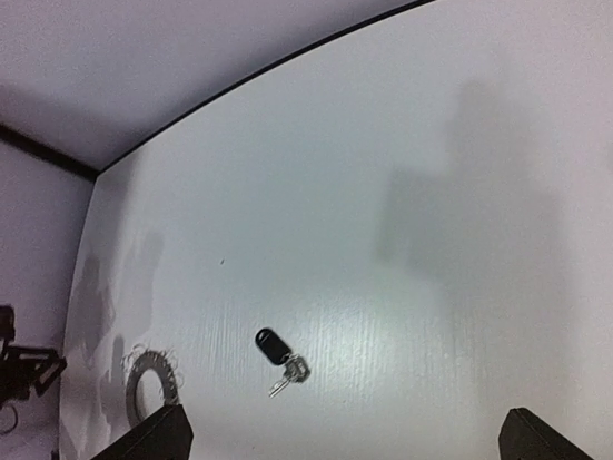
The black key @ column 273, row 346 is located 11.0 inches from the end effector's fingertips.
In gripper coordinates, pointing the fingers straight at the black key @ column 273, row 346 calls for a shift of 2.9 inches left and 6.4 inches down.
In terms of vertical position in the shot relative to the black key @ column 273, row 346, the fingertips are further down.
